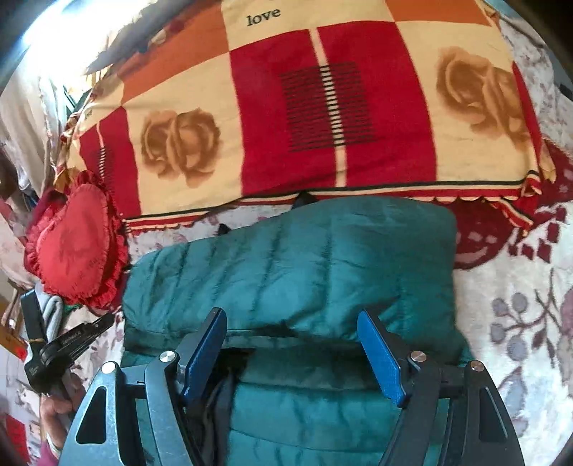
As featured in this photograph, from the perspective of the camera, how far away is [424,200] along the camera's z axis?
254 mm

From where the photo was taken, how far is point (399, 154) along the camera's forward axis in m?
0.244

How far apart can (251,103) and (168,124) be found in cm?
16.8

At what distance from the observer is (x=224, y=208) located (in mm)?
352

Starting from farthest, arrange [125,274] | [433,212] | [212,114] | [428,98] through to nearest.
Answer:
1. [125,274]
2. [212,114]
3. [428,98]
4. [433,212]

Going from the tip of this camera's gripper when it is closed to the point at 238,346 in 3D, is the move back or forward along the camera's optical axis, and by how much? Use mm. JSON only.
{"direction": "forward", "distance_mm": 62}

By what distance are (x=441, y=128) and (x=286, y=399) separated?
1.172 ft

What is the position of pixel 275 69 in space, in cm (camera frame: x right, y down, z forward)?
(-1.9, -26.9, 23.8)

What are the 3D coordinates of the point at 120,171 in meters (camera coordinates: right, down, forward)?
(-0.386, -0.189, 0.371)

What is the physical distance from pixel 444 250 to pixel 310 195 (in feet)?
0.626

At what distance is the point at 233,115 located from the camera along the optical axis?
284 mm

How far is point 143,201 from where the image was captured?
0.387 metres

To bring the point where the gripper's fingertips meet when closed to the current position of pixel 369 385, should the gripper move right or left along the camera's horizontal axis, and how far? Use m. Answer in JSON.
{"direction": "right", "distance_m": 0.058}

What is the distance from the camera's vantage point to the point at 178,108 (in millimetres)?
290

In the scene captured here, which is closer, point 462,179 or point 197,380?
point 197,380

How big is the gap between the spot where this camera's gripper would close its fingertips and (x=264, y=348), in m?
0.082

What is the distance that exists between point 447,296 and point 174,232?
444 mm

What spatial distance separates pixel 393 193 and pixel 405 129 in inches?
3.68

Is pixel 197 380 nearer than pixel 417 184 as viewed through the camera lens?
Yes

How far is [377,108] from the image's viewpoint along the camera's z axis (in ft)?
0.759

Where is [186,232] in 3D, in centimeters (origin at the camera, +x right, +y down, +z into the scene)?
(-19.7, -4.1, 39.2)

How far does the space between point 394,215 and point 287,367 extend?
16.2 centimetres

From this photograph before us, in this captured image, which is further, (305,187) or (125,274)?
(125,274)

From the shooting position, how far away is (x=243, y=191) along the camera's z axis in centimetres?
30.8

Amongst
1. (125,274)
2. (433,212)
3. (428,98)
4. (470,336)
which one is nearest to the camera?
(470,336)

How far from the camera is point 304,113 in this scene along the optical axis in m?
0.261

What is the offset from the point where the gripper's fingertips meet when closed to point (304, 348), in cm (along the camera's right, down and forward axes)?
(1.3, 4.5, 4.9)
